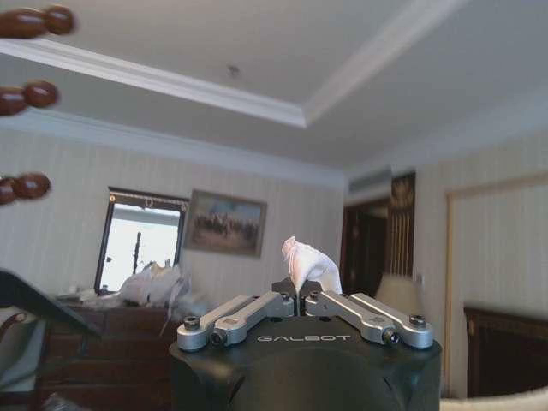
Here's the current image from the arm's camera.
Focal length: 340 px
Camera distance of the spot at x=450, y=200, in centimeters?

257.1 cm or so.

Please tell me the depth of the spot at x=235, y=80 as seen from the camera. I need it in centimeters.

244.7 cm, roughly.

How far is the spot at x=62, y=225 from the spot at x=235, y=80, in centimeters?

It's about 202.7 cm.

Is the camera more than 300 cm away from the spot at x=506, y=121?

No.

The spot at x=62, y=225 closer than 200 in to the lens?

Yes.

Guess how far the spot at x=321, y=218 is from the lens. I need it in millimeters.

About 3920 mm.

